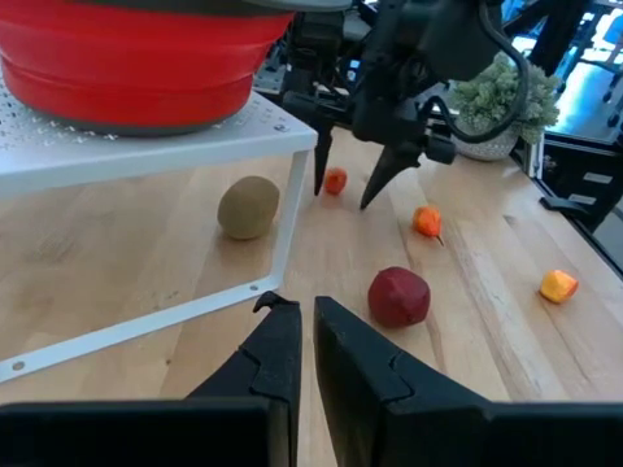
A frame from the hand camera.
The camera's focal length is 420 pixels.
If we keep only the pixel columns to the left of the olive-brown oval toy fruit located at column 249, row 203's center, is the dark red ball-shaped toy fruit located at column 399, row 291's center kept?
no
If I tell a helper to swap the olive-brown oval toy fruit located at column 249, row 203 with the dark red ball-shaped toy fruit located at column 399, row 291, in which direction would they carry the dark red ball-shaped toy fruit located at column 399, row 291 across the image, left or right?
left
